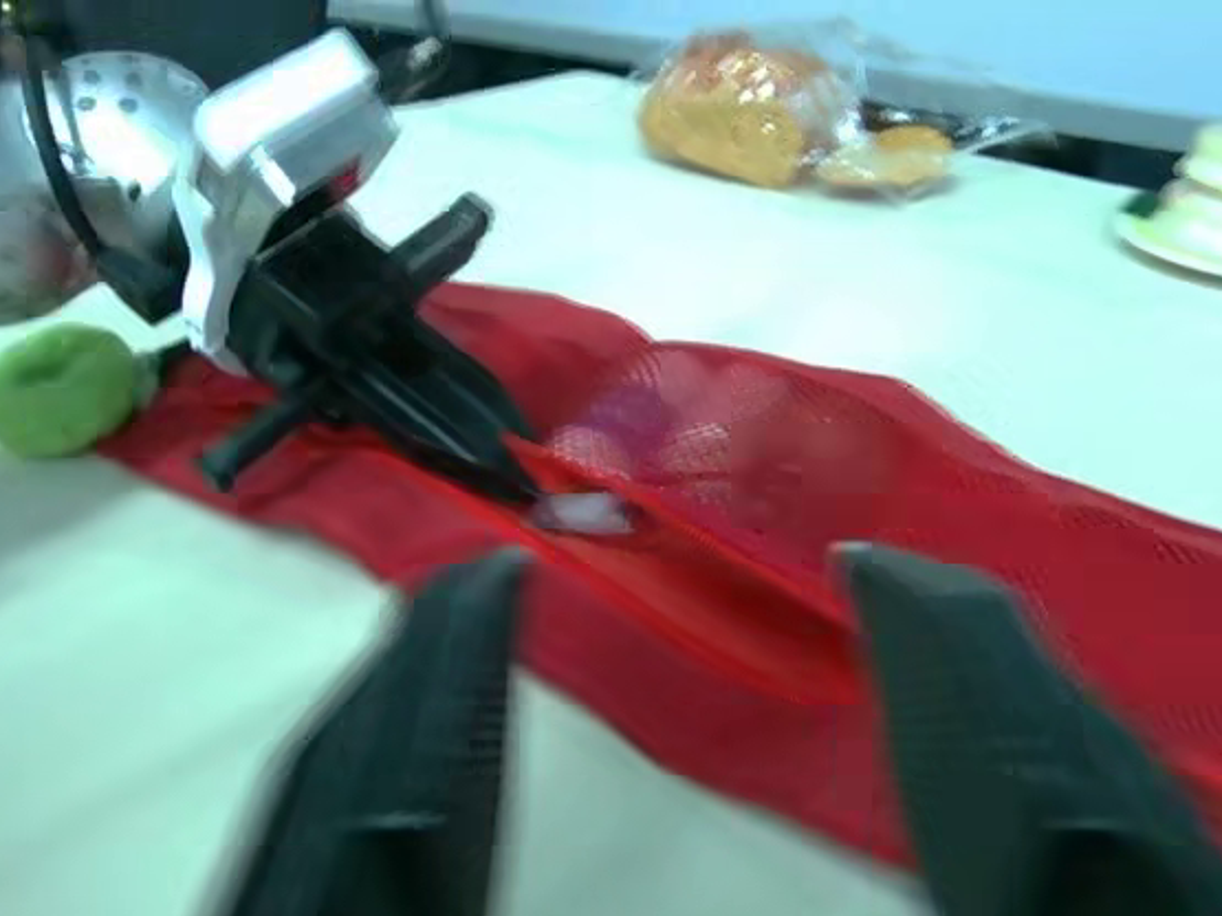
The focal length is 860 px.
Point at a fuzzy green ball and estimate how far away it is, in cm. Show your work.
Location: (58, 390)
Edges: (20, 339), (94, 443)
Size in the image = sqrt((94 - 20)**2 + (443 - 339)**2) = 128 px
Real size ~ 4.5 cm
Depth = focal length * real size / size in the image = 860 * 4.5 / 128 = 30.2 cm
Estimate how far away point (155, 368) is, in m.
0.332
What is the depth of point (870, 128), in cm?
54.0
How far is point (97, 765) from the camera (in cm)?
20.3
